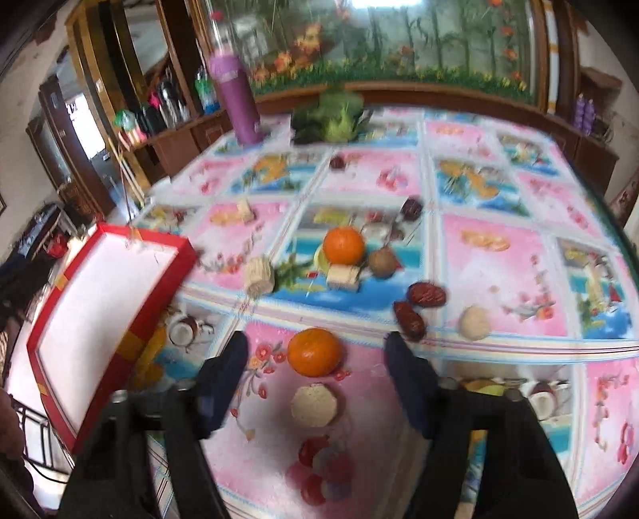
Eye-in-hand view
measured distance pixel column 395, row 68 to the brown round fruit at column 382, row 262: 48.6 in.
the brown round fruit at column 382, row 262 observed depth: 7.0 in.
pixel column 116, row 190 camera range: 105.6 in.
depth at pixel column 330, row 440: 4.7 in.
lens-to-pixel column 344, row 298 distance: 7.2 in.
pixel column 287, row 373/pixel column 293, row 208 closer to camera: Pixel column 287, row 373.
